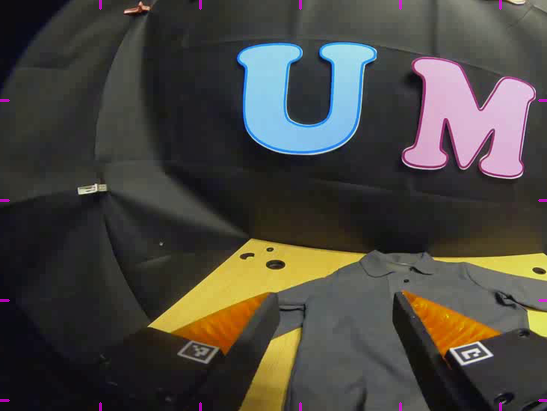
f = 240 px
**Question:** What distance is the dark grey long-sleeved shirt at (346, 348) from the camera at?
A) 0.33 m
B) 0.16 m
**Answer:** A

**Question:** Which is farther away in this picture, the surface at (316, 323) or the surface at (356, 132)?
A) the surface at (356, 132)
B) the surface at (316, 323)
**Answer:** A

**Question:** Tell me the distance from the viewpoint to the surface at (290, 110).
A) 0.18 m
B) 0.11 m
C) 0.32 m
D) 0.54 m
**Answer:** D

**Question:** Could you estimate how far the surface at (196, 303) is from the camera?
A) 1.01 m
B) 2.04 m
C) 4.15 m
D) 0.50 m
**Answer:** D

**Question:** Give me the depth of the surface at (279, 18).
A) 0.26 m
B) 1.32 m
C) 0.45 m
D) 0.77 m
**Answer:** C

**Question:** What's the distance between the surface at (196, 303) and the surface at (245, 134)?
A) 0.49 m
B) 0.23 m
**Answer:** A

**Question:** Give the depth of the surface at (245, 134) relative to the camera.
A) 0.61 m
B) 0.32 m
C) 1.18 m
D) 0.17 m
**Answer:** A

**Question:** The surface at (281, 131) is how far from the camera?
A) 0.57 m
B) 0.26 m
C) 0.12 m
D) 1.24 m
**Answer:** A

